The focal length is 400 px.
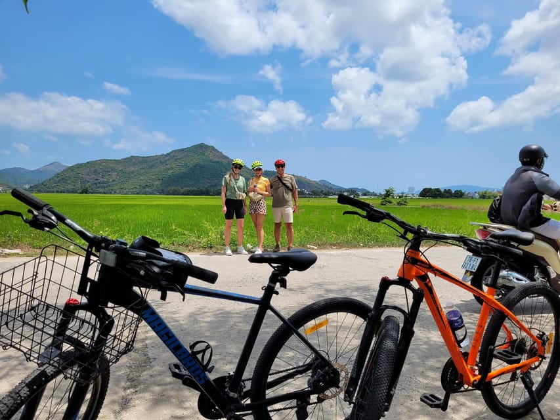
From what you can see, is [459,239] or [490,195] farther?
[490,195]

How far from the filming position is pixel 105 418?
2.36 m

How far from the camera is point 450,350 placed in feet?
7.26

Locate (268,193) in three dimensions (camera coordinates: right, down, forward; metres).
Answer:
(-0.24, -0.32, 8.07)

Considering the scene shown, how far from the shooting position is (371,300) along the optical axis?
5031 mm

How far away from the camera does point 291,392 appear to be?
2.09 metres

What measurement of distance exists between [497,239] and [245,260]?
18.0 ft

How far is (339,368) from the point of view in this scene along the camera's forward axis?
220cm

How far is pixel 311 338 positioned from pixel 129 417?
1.20 metres

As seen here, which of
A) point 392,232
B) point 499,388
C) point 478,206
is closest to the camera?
point 499,388

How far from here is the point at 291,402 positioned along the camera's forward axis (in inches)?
87.5

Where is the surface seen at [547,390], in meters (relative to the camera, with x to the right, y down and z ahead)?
(1.81, 1.22, 2.74)

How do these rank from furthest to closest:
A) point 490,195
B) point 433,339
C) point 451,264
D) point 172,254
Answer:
point 490,195 → point 451,264 → point 433,339 → point 172,254

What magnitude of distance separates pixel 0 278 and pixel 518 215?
15.4 ft

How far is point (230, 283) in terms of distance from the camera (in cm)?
570

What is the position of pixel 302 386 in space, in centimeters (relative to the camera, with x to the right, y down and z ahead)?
(12, 95, 218)

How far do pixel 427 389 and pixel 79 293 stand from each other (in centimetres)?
235

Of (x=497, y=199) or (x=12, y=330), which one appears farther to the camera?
(x=497, y=199)

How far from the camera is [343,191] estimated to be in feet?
7.28

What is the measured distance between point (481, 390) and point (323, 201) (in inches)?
1633

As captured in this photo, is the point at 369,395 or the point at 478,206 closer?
the point at 369,395

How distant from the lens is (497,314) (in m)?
2.36

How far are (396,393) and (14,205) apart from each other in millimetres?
29209
